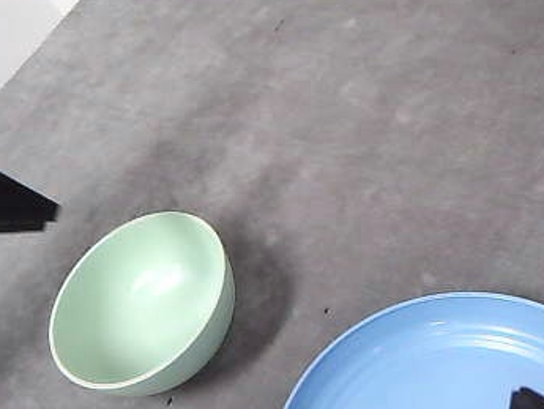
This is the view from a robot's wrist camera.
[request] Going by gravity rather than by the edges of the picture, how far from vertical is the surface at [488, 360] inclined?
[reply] 85°
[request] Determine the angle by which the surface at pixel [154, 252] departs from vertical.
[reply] 41°
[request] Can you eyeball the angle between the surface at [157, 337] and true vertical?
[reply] 88°
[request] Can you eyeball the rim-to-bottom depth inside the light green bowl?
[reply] 49 millimetres
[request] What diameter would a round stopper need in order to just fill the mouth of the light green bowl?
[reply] 132 millimetres
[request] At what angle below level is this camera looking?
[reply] 44°
